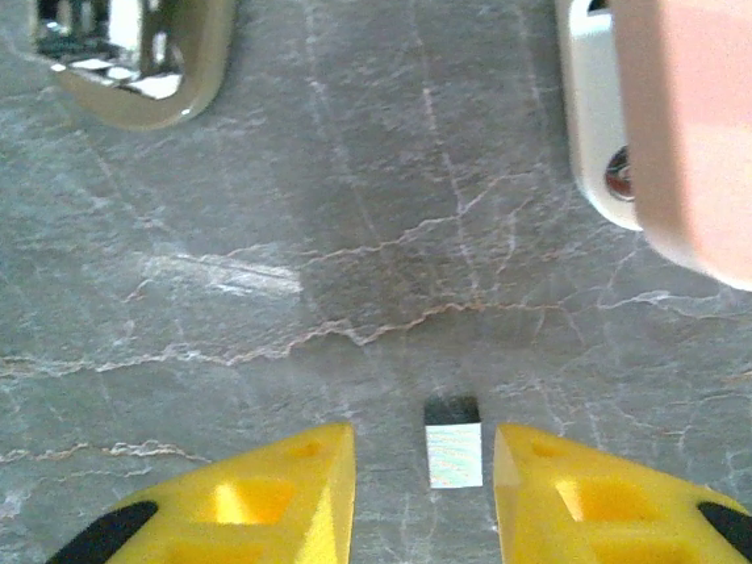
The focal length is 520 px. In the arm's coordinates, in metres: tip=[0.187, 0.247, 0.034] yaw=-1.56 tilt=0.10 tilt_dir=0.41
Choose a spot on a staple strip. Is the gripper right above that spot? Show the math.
Staple strip: at (455, 456)
Where the gripper would land: (431, 381)
Error right in the image ≈ 0.006 m
Error up in the image ≈ -0.018 m
Image right, in the arm's axes = (cos(yaw), sin(yaw)) = (cos(-1.56), sin(-1.56)) = (0.011, -1.000)
Image up, in the arm's axes = (-sin(yaw), cos(yaw)) = (1.000, 0.011)
Move = error right · image right + error up · image up = 0.006 · (0.011, -1.000) + (-0.018) · (1.000, 0.011) = (-0.018, -0.006) m
New position = tip + move = (0.187, 0.247) + (-0.018, -0.006) = (0.169, 0.241) m
Distance to move = √((-0.018)² + (-0.006)²) = 0.019 m
Lined up (within 0.02 m)? 0.019 < 0.02, so yes
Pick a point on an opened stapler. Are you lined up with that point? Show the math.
Opened stapler: at (132, 42)
Where the gripper would land: (431, 381)
Error right in the image ≈ -0.042 m
Error up in the image ≈ 0.068 m
Image right, in the arm's axes = (cos(yaw), sin(yaw)) = (cos(-1.56), sin(-1.56)) = (0.011, -1.000)
Image up, in the arm's axes = (-sin(yaw), cos(yaw)) = (1.000, 0.011)
Move = error right · image right + error up · image up = -0.042 · (0.011, -1.000) + 0.068 · (1.000, 0.011) = (0.068, 0.043) m
New position = tip + move = (0.187, 0.247) + (0.068, 0.043) = (0.255, 0.290) m
Distance to move = √(0.068² + 0.043²) = 0.080 m
Lined up (within 0.02 m)? 0.080 ≥ 0.02, so no
